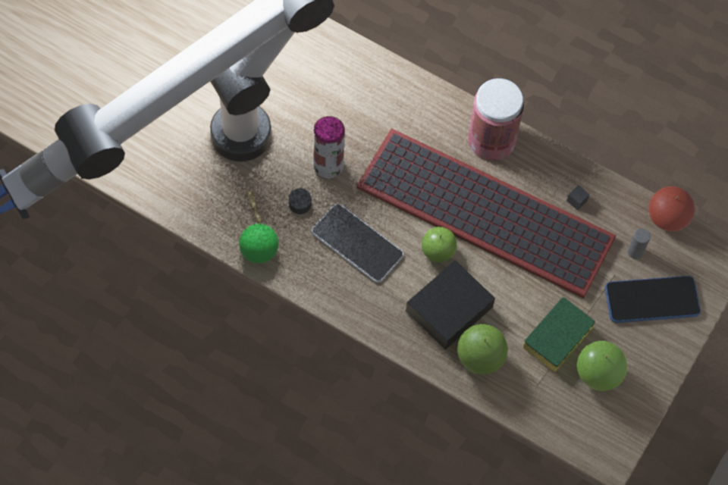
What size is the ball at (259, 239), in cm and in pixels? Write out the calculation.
Actual size ≈ 6.6 cm
Opposite edges: (250, 261), (267, 225)
Size in pixels = √((267 - 250)² + (261 - 225)²) = 40 px
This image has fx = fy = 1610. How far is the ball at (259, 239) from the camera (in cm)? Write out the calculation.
Distance = focal length × actual size / size in pixels = 1610 × 6.6 / 40 = 265.6 cm
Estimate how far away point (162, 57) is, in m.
2.90
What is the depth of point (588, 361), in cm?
259.6
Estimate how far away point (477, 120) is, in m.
2.73
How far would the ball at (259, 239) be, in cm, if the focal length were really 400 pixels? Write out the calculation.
Distance = focal length × actual size / size in pixels = 400 × 6.6 / 40 = 66.0 cm
